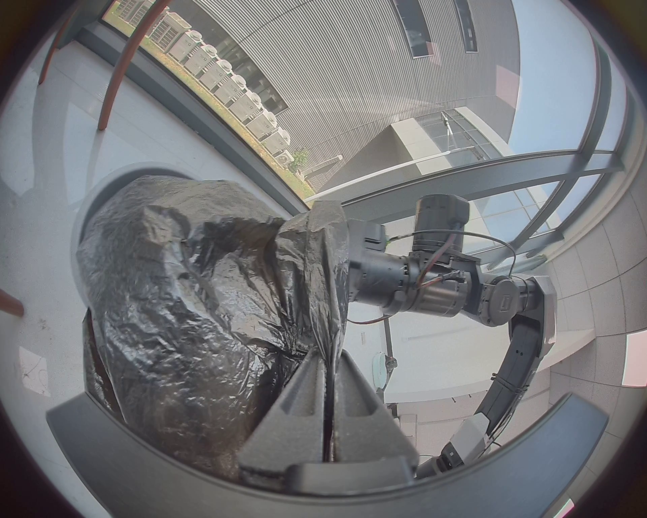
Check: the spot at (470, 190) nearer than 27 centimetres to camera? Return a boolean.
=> False
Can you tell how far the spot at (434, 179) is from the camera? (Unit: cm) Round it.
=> 75 centimetres
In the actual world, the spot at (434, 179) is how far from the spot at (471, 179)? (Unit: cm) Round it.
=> 20 centimetres
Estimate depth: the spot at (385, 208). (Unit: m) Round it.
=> 0.83 metres
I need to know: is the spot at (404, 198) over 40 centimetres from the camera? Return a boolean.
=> True
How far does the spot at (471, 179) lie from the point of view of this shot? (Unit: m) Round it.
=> 0.66 metres
